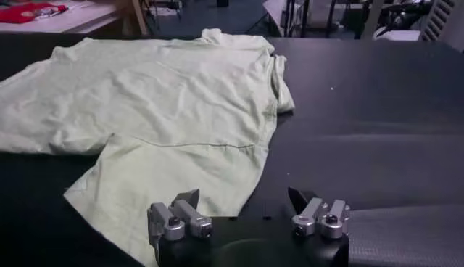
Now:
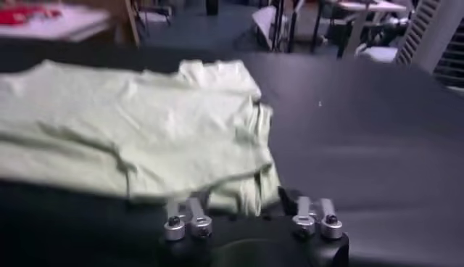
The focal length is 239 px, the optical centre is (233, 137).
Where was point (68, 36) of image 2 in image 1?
[76, 30]
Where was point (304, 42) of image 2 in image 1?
[318, 29]
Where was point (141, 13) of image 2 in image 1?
[151, 8]
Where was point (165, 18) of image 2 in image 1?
[176, 12]
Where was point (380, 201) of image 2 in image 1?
[403, 194]
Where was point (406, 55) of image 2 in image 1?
[431, 36]
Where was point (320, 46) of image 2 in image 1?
[336, 32]
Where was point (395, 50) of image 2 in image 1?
[418, 33]
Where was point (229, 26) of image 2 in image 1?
[240, 17]
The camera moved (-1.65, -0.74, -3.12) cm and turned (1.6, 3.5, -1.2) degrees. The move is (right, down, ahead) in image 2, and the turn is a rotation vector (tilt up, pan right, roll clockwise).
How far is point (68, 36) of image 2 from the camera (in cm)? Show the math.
Match in image 1: (76, 30)
Lens distortion: small
Corrected for the turn = (76, 30) rotated by (-1.6, -3.5, 1.2) degrees = (59, 30)
Disparity in x = 59 - 68 = -9 px, too small to triangulate
Depth ~ 90.2 cm
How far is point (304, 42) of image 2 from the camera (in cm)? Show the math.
Match in image 1: (318, 29)
Lens distortion: small
Corrected for the turn = (318, 29) rotated by (-1.6, -3.5, 1.2) degrees = (303, 41)
Disparity in x = 303 - 304 = -1 px, too small to triangulate
Depth ~ 349.0 cm
